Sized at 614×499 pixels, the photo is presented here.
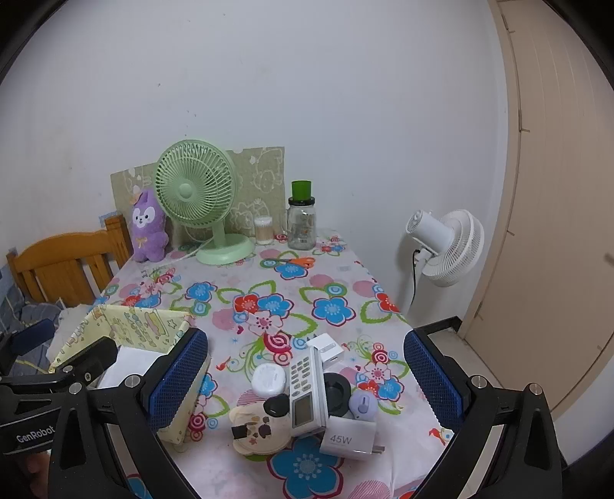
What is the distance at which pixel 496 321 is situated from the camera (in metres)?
0.929

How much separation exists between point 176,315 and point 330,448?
0.820 feet

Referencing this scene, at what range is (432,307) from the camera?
115.3cm

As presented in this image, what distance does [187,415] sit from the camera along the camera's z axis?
0.225m

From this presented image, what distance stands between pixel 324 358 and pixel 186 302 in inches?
12.38

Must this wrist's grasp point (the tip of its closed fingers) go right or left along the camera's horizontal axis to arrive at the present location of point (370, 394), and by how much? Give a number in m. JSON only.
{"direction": "right", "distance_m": 0.084}

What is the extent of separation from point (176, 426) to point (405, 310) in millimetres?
1100

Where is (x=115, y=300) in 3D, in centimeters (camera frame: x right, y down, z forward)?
(-46.6, 9.2, 43.9)

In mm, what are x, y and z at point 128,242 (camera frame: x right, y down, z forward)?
(-607, -72, 647)

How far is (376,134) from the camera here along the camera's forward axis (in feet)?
2.205

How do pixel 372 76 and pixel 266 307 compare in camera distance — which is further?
pixel 372 76

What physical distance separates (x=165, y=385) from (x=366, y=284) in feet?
1.576

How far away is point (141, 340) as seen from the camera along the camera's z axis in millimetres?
297

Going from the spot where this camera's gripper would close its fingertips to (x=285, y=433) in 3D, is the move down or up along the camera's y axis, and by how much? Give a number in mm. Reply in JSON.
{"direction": "down", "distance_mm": 162}

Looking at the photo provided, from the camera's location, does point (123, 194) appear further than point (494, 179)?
No

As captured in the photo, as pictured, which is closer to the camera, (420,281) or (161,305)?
(161,305)

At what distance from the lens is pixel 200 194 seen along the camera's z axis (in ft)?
1.517

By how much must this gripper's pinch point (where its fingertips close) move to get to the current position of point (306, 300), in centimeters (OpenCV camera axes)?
(0.1, 3.8, 33.2)

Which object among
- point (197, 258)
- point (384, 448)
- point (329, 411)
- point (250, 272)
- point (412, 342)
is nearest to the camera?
point (412, 342)

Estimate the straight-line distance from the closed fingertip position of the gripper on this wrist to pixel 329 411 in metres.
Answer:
0.190

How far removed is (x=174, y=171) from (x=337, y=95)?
522 millimetres

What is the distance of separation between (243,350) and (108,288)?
1.537 ft

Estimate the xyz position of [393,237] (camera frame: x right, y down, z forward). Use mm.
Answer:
(346, -97, 870)

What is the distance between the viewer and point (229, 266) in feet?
1.916

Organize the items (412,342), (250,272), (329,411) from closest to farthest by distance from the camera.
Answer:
(412,342)
(329,411)
(250,272)

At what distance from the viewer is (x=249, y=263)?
596 millimetres

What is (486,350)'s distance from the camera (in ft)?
3.265
